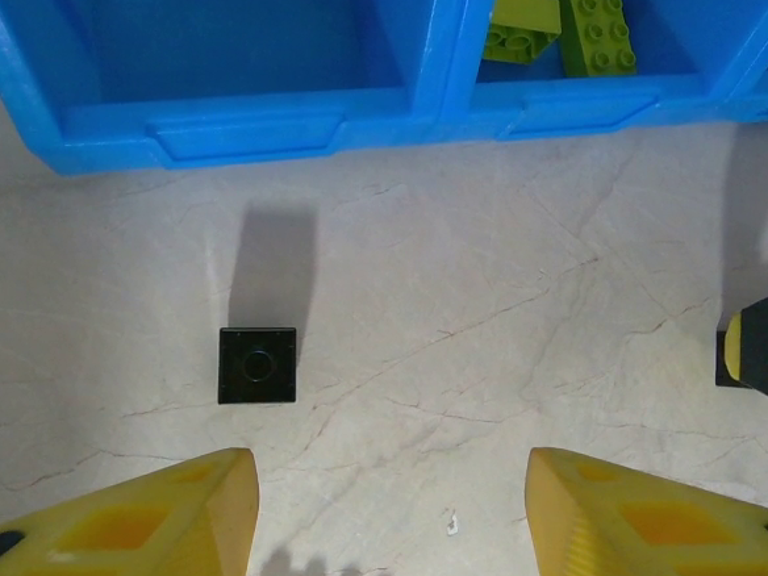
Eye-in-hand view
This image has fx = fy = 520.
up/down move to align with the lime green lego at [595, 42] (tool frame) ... up 6.7 centimeters
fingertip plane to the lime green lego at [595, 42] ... 23.7 centimeters
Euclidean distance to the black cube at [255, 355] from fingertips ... 13.6 centimeters
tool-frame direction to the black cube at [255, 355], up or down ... down
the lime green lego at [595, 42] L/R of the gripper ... right
